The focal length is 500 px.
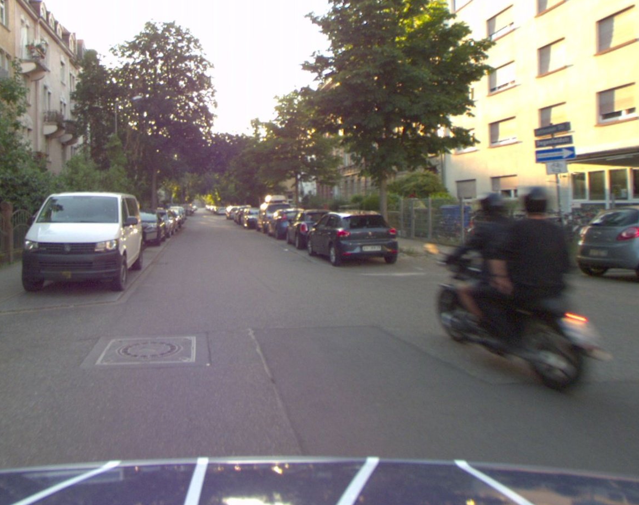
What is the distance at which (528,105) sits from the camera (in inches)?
1035

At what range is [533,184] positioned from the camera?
26.3m

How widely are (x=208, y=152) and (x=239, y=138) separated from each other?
222cm

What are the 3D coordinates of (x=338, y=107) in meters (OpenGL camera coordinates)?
(0.37, 4.26, -14.89)

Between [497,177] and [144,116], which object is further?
[144,116]

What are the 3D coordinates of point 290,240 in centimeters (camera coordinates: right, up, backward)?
(-146, 52, -2092)

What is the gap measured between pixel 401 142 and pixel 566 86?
10843mm

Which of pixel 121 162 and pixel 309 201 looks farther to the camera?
pixel 309 201

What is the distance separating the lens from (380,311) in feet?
27.5

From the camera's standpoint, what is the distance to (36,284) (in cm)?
807

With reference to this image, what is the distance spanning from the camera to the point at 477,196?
103 ft

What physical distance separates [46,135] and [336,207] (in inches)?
850

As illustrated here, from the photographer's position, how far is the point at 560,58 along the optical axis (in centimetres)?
2420

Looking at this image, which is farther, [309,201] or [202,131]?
[309,201]

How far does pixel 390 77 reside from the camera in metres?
14.4

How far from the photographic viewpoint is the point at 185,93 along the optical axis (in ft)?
99.7

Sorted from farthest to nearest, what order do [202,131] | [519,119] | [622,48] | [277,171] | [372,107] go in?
[202,131] → [277,171] → [519,119] → [622,48] → [372,107]

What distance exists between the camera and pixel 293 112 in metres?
27.4

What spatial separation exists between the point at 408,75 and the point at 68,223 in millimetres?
10179

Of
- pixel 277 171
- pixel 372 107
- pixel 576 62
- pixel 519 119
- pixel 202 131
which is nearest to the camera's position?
pixel 372 107

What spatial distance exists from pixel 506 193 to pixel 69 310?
26438mm

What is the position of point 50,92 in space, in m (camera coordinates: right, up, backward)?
(-20.30, 11.94, -33.40)

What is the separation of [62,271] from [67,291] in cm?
38
